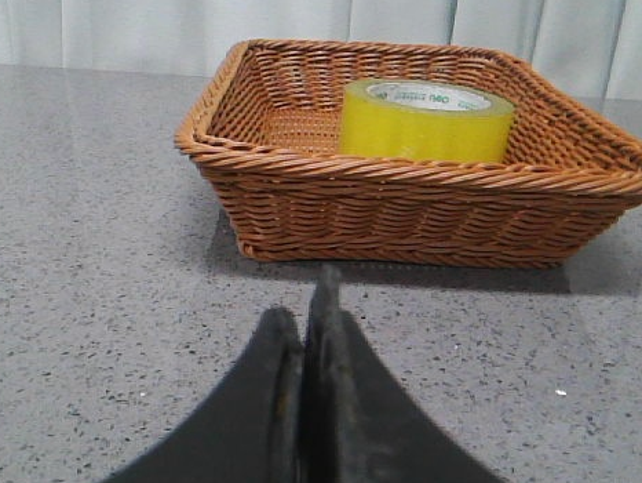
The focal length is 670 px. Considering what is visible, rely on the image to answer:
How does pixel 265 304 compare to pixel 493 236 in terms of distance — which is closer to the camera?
pixel 265 304

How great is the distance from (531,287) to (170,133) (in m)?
0.336

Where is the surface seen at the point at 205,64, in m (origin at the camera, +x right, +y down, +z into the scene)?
(-0.131, -0.201, 0.757)

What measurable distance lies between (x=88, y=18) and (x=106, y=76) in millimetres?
64

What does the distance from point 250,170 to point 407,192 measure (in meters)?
0.073

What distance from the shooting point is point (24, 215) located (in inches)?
15.34

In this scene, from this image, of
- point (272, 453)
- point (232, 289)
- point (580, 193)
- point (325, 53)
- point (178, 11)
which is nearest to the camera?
point (272, 453)

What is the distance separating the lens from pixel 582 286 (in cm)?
35.2

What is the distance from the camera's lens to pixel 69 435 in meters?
0.232

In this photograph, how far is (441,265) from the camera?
36.2 centimetres

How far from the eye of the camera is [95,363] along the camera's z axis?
0.268 metres

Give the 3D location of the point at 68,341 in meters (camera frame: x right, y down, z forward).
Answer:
(-0.104, 0.041, 0.280)

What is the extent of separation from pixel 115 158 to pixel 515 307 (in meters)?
0.308

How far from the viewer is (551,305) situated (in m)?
0.332

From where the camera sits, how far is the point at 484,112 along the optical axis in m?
0.415

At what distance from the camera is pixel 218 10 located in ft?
2.398

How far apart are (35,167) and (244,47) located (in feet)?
0.649

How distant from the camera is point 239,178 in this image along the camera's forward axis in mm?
308

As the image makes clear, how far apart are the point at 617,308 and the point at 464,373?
104 millimetres

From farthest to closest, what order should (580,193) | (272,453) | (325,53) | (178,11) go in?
(178,11) → (325,53) → (580,193) → (272,453)

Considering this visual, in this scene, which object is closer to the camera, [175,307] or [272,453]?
[272,453]

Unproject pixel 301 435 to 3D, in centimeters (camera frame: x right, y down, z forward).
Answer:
(-0.3, 2.9, 10.3)
